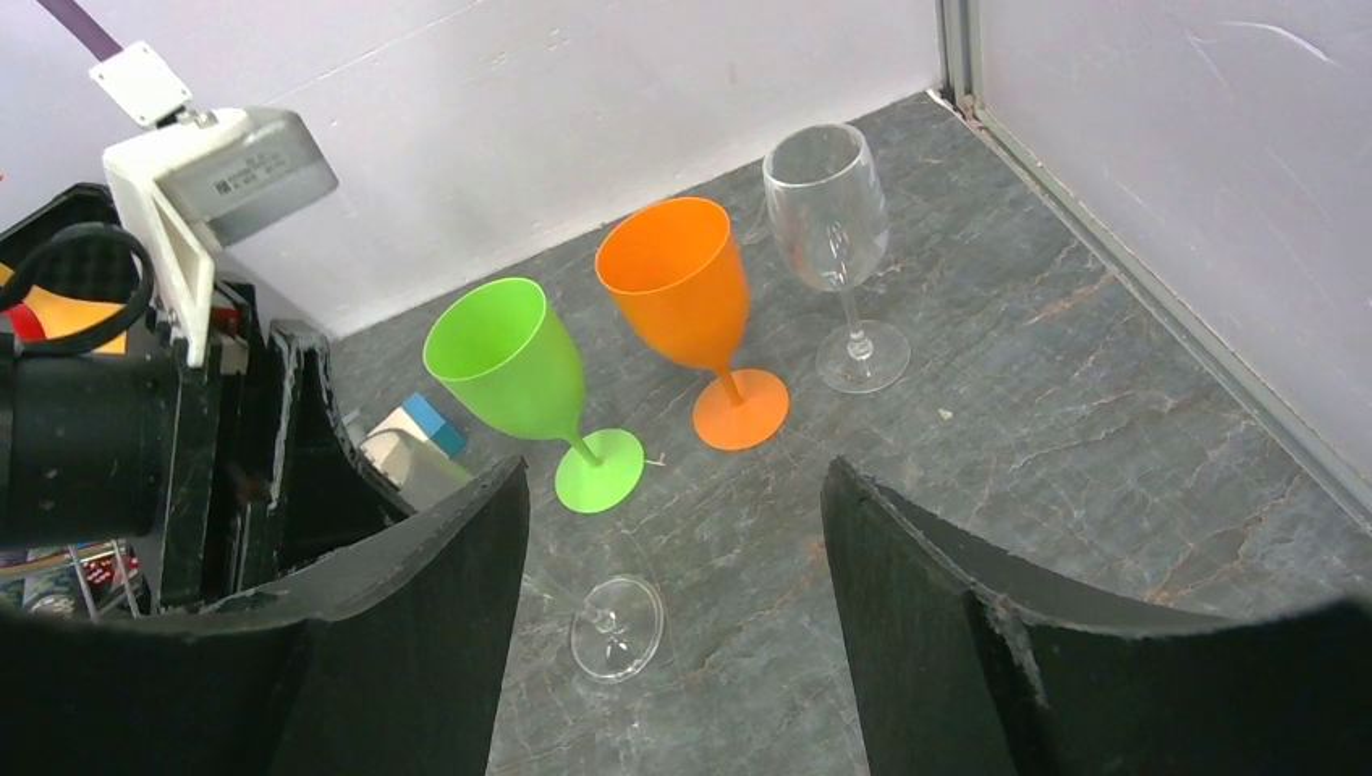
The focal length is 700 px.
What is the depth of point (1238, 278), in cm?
42.7
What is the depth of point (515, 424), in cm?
43.2
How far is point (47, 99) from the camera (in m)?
0.61
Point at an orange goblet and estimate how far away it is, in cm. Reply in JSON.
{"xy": [693, 282], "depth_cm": 38.3}
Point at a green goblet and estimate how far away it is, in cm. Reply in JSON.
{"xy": [478, 338], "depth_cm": 45.3}
